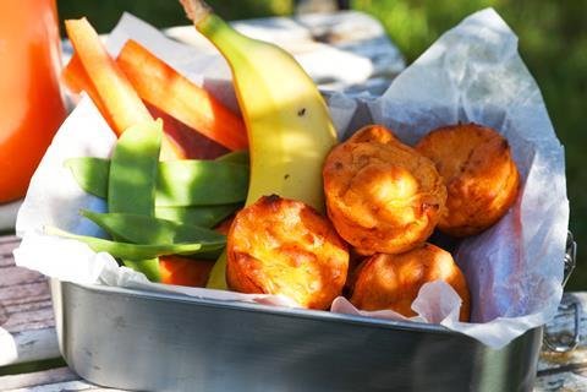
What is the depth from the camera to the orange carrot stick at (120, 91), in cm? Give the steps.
Edge pixels: (65, 20), (167, 159)
Physical size parallel to the image plane ≈ 8.4 cm
Size in pixels = √((167 - 65)² + (159 - 20)²) = 172 px
Focal length ≈ 1220 px
Depth = focal length × physical size / size in pixels = 1220 × 8.4 / 172 = 59.6 cm
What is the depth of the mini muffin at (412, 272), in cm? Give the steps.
Edge pixels: (352, 285), (469, 294)
Physical size parallel to the image plane ≈ 4.8 cm
Size in pixels = √((469 - 352)² + (294 - 285)²) = 117 px
Depth = focal length × physical size / size in pixels = 1220 × 4.8 / 117 = 50.1 cm
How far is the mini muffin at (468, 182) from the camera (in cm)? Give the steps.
Edge pixels: (451, 124), (481, 232)
Physical size parallel to the image plane ≈ 4.9 cm
Size in pixels = √((481 - 451)² + (232 - 124)²) = 112 px
Depth = focal length × physical size / size in pixels = 1220 × 4.9 / 112 = 53.4 cm
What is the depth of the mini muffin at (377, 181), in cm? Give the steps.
Edge pixels: (380, 125), (380, 253)
Physical size parallel to the image plane ≈ 5.3 cm
Size in pixels = 253 - 125 = 128 px
Depth = focal length × physical size / size in pixels = 1220 × 5.3 / 128 = 50.5 cm
